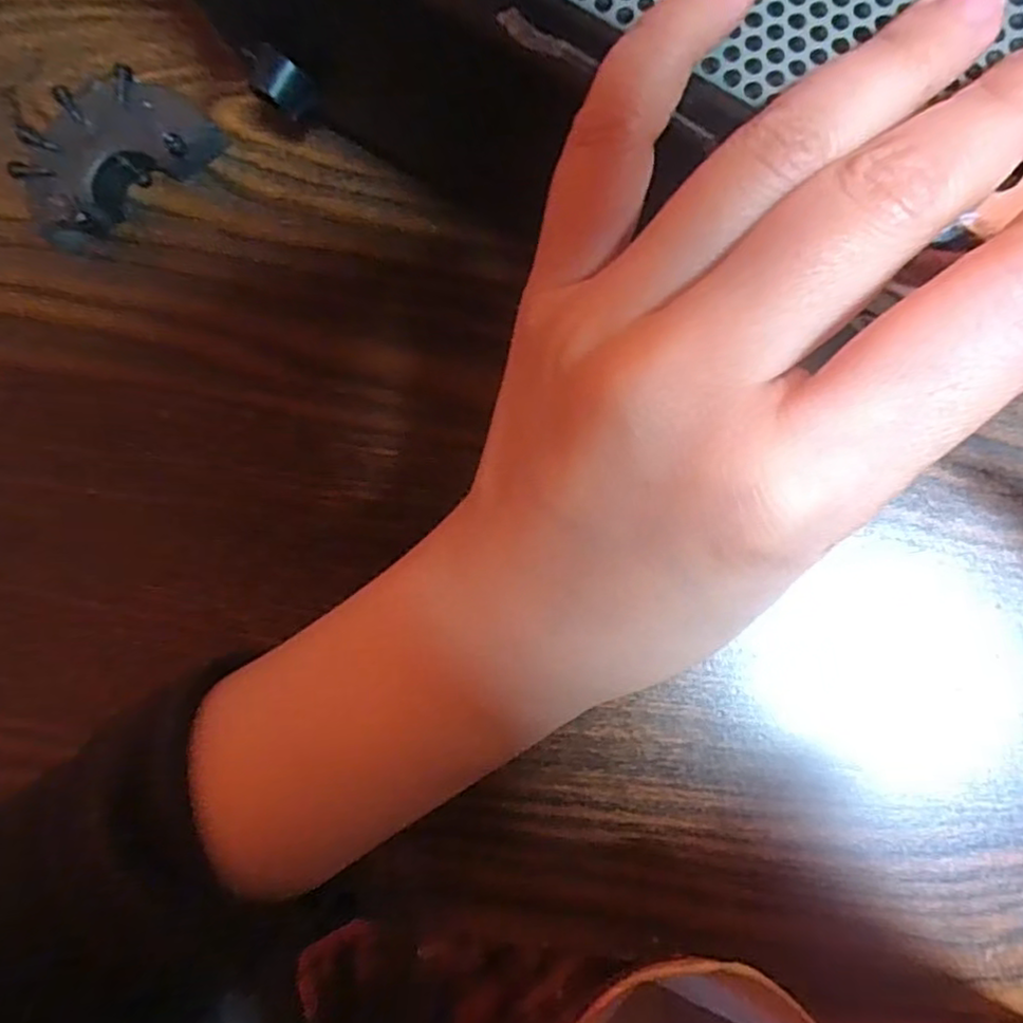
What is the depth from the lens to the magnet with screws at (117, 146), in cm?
20.8
